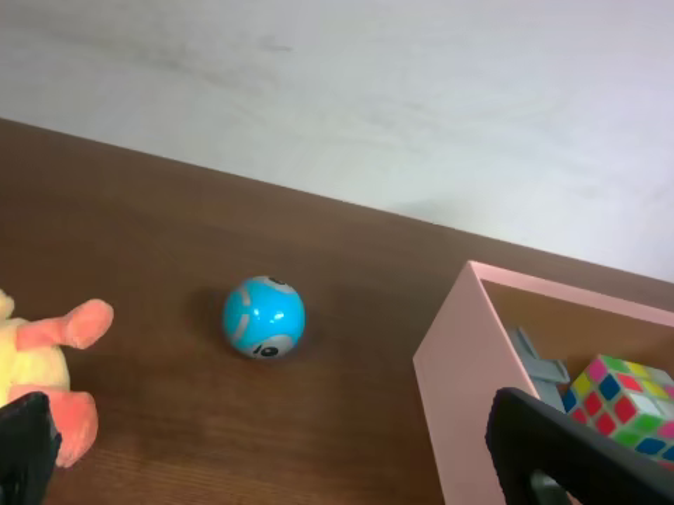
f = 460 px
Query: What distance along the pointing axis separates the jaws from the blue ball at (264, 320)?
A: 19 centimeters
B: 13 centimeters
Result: A
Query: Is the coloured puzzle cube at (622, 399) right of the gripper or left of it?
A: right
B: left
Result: A
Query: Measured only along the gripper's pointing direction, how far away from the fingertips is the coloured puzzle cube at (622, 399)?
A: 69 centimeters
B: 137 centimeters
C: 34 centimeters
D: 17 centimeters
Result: D
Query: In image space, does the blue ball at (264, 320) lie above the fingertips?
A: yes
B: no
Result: A
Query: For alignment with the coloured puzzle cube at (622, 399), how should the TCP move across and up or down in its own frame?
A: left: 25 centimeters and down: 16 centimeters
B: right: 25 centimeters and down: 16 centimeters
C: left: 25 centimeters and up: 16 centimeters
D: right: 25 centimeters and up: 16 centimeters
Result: B
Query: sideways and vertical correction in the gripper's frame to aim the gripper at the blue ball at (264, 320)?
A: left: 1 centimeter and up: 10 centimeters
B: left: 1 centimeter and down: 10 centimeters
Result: B
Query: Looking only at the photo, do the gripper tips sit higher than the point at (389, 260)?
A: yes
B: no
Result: B
